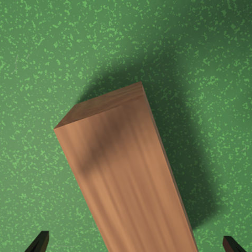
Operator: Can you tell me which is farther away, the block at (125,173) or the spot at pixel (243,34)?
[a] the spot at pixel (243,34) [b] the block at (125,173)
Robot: [a] the spot at pixel (243,34)
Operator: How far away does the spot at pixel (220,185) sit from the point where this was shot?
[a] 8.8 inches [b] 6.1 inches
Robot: [a] 8.8 inches
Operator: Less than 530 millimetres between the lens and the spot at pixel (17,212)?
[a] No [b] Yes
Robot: [b] Yes
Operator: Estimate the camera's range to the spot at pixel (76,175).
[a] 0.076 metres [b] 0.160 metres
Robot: [b] 0.160 metres
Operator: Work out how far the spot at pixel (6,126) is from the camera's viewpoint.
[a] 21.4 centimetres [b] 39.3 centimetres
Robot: [a] 21.4 centimetres
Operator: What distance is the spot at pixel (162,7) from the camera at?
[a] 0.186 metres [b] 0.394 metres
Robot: [a] 0.186 metres
